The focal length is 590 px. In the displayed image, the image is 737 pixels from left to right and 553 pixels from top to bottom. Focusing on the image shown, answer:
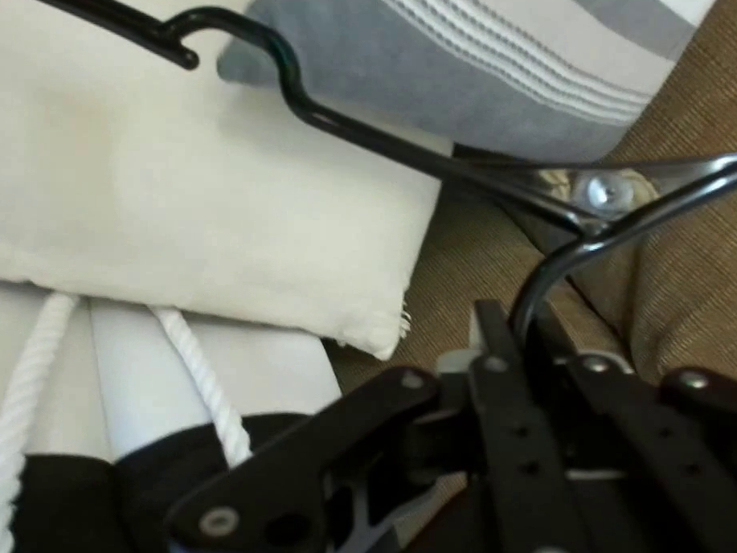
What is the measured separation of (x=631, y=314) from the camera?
0.523 meters

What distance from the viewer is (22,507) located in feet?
0.854

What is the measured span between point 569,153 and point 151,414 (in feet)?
0.997

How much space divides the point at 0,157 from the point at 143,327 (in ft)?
0.458

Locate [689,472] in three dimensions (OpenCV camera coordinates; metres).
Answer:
(0.048, 0.029, 0.085)

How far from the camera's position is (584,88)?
32.3 cm

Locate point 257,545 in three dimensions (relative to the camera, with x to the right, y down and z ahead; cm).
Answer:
(-1.5, 3.8, 8.3)

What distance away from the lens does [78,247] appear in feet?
1.182

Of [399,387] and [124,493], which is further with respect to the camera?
[124,493]

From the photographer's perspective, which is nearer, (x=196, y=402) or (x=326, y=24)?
(x=326, y=24)

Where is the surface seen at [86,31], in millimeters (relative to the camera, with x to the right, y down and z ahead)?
(-142, -123, 306)

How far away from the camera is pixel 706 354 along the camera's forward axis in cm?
48.5

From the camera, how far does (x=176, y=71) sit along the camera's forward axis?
325 mm

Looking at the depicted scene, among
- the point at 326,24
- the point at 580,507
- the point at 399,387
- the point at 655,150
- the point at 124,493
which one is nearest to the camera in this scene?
the point at 580,507

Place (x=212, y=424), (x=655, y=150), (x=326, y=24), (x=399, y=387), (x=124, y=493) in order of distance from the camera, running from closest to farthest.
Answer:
1. (x=399, y=387)
2. (x=326, y=24)
3. (x=124, y=493)
4. (x=212, y=424)
5. (x=655, y=150)

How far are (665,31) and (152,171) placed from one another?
0.960 ft

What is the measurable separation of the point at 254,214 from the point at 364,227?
0.281ft

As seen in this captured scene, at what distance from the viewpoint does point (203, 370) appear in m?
0.365

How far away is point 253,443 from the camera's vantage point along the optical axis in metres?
0.330

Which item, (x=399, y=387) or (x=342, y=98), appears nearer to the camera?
(x=399, y=387)

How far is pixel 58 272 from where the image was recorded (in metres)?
0.371

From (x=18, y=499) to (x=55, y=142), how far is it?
0.179m

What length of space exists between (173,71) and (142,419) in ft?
0.636
